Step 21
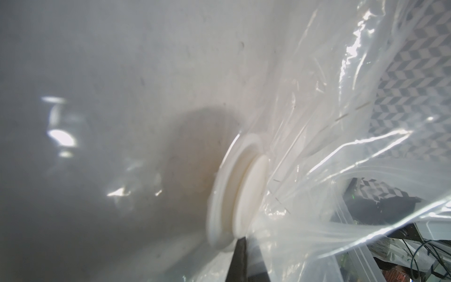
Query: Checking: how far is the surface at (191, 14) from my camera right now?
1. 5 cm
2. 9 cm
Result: 1.
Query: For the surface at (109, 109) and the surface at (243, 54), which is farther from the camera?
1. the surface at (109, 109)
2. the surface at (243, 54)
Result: 2.
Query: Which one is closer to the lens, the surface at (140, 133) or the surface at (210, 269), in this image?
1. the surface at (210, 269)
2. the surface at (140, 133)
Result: 2.
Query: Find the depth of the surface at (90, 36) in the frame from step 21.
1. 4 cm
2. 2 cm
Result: 1.
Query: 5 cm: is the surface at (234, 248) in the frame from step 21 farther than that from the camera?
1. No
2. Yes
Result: 2.
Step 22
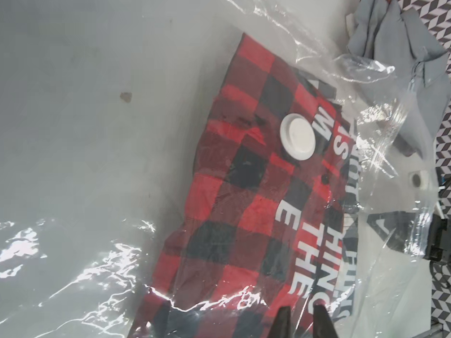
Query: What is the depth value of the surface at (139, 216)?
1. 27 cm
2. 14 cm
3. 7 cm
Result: 1.
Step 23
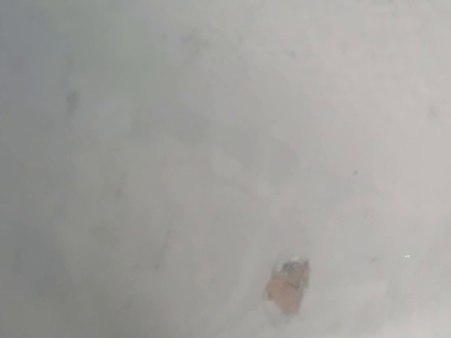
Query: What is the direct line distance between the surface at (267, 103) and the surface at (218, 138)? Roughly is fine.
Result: 1 cm
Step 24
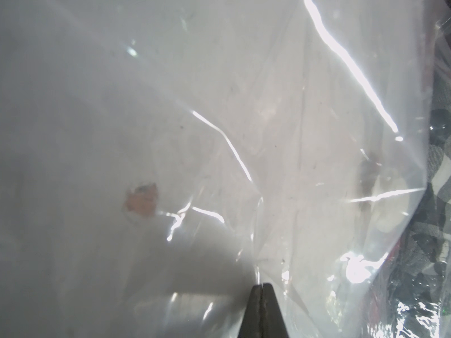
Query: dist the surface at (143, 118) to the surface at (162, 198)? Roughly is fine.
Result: 3 cm
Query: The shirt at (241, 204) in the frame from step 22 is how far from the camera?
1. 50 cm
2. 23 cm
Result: 2.
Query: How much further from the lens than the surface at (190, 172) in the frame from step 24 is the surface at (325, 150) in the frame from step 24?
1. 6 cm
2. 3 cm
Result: 2.
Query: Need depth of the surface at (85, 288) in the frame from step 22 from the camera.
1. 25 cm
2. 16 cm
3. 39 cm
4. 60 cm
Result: 1.
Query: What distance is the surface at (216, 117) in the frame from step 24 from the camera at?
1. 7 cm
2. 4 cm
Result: 1.
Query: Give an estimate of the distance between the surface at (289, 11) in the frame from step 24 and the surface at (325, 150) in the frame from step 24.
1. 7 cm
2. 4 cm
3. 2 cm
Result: 1.
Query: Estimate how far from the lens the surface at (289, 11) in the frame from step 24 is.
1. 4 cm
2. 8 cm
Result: 2.
